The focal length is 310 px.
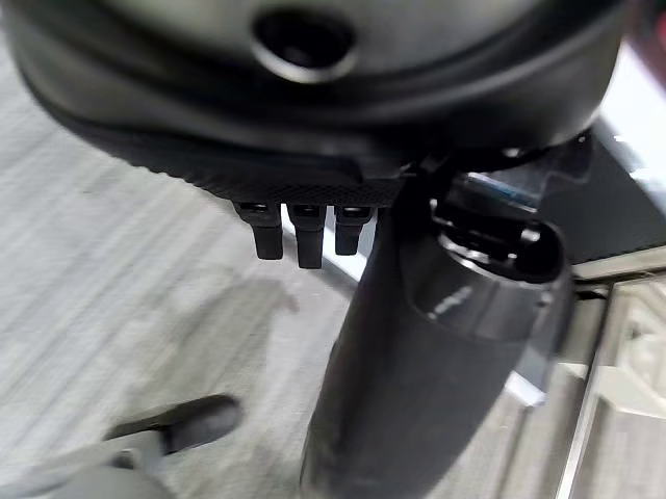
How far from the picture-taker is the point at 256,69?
0.154 feet

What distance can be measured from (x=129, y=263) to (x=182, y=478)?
38.4 cm

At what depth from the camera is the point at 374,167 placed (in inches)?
2.41

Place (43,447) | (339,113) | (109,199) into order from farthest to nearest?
1. (109,199)
2. (43,447)
3. (339,113)

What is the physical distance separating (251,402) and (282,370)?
0.257 feet

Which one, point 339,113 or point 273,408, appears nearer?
point 339,113

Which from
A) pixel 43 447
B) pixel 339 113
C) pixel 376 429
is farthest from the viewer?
pixel 43 447

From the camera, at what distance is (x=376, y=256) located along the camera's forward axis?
0.234 ft

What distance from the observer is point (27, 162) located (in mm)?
547

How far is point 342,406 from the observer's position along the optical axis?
0.257 feet

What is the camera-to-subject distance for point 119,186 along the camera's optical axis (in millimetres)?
588

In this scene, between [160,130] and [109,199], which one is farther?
[109,199]

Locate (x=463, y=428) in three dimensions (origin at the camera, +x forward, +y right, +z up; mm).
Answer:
(71, 26, -37)

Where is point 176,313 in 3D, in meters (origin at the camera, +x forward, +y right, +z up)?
(0.581, -0.315, -0.094)

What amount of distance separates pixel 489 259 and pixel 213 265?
2.069ft

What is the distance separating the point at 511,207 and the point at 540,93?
20 mm

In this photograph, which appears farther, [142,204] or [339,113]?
[142,204]

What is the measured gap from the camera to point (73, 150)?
0.575 meters

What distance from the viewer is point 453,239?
5.9 centimetres

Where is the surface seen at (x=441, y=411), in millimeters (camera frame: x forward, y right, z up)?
(67, 20, -32)

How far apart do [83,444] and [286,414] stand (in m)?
0.323

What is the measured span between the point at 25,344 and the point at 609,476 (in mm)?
1386

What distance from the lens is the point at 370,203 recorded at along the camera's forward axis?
0.090 meters
